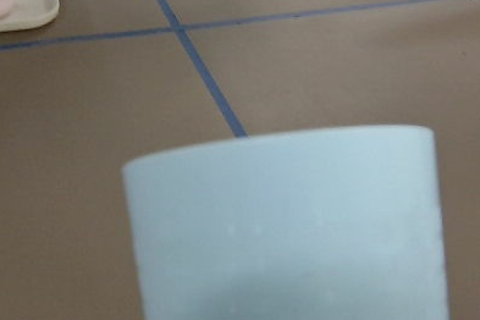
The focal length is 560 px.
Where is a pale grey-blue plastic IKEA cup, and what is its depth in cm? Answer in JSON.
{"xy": [291, 252], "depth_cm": 9.9}
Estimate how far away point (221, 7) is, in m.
0.64
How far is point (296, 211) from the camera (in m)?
0.10
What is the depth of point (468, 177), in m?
0.45
